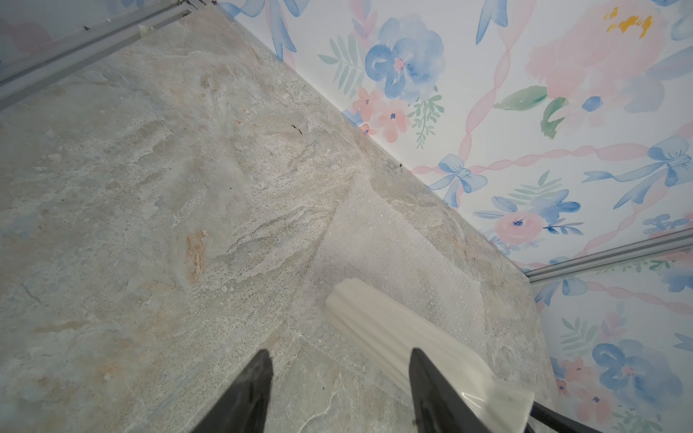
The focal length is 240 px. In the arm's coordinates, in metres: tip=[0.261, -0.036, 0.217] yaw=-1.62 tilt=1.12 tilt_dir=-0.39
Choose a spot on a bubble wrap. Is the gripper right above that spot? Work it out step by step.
Bubble wrap: at (374, 248)
Where the gripper would land: (220, 369)
Gap right in the picture ~ 0.214 m
Gap up in the picture ~ 0.177 m
Picture right, in the arm's axes = (cos(yaw), sin(yaw)) = (cos(-1.62), sin(-1.62)) = (-0.049, -0.999)
Picture up, in the arm's axes = (-sin(yaw), cos(yaw)) = (0.999, -0.049)
Move = gap right * picture right + gap up * picture up = 0.214 * (-0.049, -0.999) + 0.177 * (0.999, -0.049) = (0.166, -0.222) m
Goal = tip + move = (0.261, -0.036) + (0.166, -0.222) = (0.427, -0.258) m
Length of the move = sqrt(0.166**2 + (-0.222)**2) = 0.277 m
Lined up (within 0.02 m)? 0.277 >= 0.02, so no
